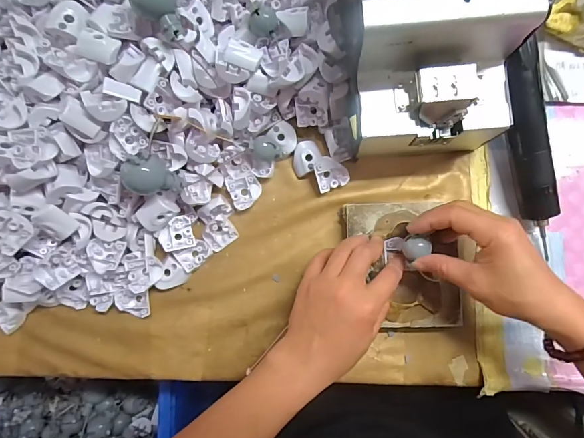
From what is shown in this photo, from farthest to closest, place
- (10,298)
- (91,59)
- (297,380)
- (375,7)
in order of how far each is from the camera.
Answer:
(10,298)
(91,59)
(297,380)
(375,7)

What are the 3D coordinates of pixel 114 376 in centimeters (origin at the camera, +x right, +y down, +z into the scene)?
(-17.8, 15.9, 39.3)

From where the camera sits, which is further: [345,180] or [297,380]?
[345,180]

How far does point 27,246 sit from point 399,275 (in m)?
0.33

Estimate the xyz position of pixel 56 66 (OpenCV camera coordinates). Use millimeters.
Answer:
(-196, -128, 322)

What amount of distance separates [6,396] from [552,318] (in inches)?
33.18

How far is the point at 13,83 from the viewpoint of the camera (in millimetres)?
340

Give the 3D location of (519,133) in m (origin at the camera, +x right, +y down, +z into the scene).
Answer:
(0.212, -0.079, 0.339)

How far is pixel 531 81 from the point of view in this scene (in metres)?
0.33

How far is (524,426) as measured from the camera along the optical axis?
23.46 inches

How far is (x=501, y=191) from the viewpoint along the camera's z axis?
36.9 cm

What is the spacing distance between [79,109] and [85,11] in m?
0.10

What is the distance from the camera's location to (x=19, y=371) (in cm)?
40.3

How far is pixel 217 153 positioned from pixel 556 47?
0.36m

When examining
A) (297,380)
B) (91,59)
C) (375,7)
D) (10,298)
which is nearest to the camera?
(375,7)

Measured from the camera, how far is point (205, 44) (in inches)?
13.71

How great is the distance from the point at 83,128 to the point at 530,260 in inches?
14.47

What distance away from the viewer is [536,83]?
328 millimetres

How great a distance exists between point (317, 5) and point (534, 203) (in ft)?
0.92

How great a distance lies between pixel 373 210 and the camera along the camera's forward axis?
35.4cm

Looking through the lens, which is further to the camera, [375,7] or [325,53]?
[325,53]

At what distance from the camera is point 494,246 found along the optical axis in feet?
0.86
